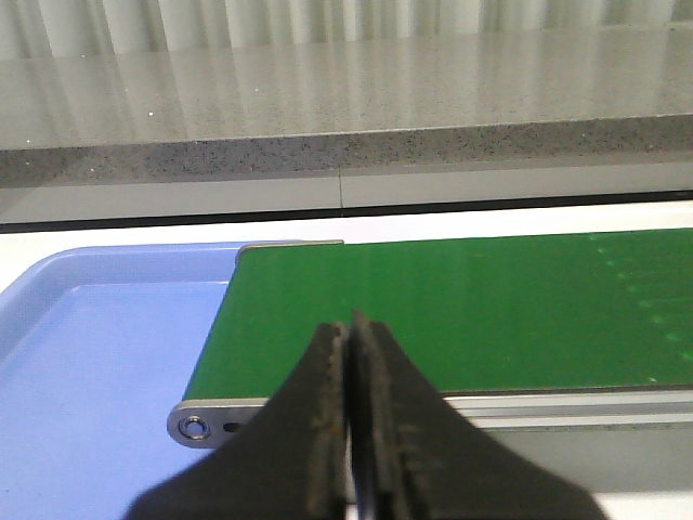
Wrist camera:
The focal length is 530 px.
- distance from camera to the surface at (433, 241): 15 in
- proximity winner the surface at (672, 418) vs the surface at (308, 203): the surface at (672, 418)
- less depth (the surface at (161, 161) vs the surface at (129, 384)): the surface at (129, 384)
- the surface at (593, 457) vs the surface at (117, 264) nearer camera: the surface at (593, 457)
- point-to-point distance the surface at (308, 203)–the surface at (161, 161): 6 in
